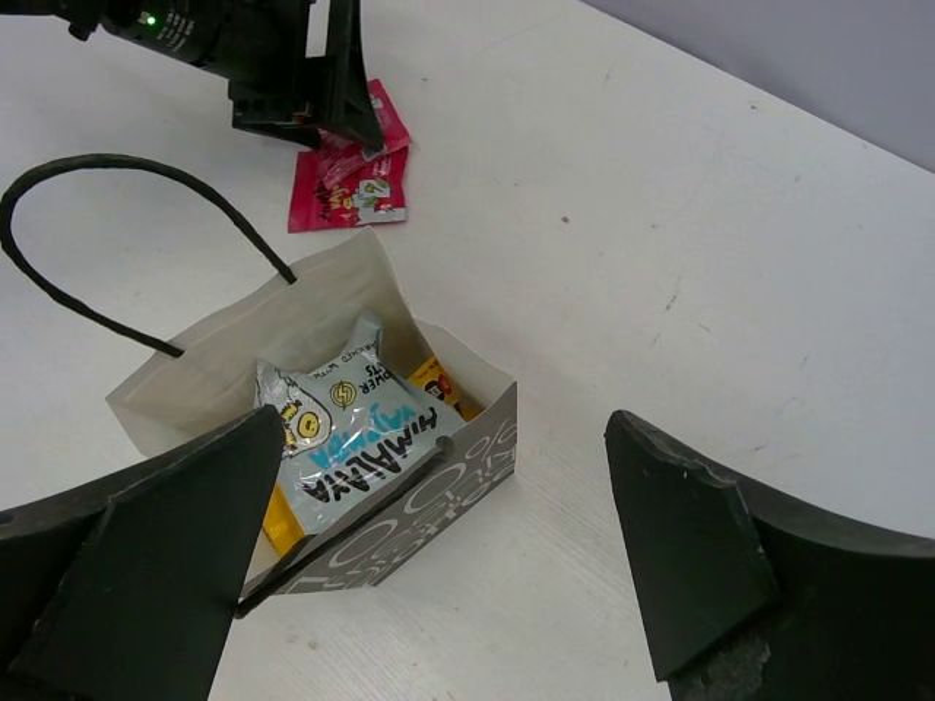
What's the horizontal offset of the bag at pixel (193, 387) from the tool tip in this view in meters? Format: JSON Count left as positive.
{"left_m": 0.116}
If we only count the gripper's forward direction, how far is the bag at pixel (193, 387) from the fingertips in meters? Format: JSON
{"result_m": 0.067}
